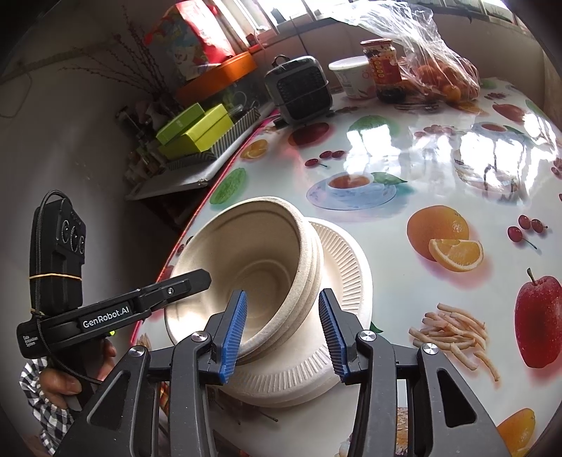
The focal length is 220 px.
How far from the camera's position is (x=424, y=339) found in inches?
4.79

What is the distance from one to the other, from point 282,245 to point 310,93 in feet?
1.13

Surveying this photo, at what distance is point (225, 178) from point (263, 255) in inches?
10.49

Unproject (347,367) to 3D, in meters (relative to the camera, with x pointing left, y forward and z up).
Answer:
(-0.024, 0.064, -0.045)

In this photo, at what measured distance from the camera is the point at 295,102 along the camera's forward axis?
1.191ft

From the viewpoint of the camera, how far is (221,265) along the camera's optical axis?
0.647 feet

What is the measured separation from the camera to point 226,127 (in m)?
0.56

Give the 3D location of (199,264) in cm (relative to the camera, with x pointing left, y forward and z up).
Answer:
(7.6, 19.2, -2.4)

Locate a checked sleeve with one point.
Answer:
[35, 397]

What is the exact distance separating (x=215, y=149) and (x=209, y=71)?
29.5 centimetres

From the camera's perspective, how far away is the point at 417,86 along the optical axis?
28.3cm

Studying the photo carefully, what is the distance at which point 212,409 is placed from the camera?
157 mm

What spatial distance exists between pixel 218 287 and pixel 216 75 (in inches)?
25.53

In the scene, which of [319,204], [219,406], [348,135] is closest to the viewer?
[219,406]

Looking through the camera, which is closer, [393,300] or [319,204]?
[393,300]

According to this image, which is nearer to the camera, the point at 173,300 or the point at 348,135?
the point at 173,300

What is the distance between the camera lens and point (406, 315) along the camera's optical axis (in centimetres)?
14.0

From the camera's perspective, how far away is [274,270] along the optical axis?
18.4 cm
